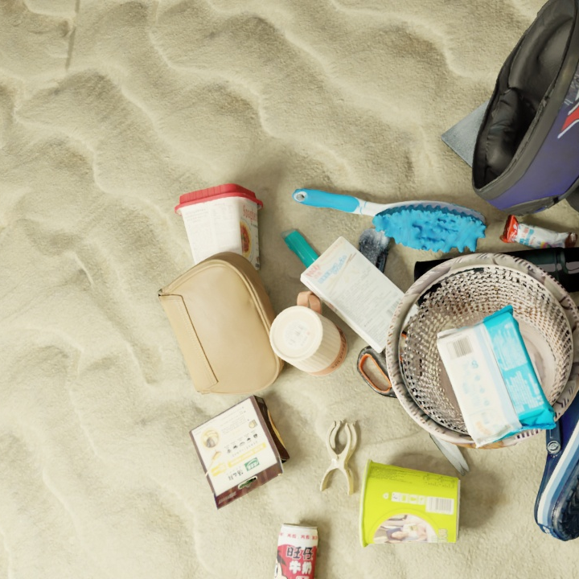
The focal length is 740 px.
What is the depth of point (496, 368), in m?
0.757
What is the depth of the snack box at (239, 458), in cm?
105.7
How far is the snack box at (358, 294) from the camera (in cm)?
104.5
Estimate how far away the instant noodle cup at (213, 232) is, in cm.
113.3
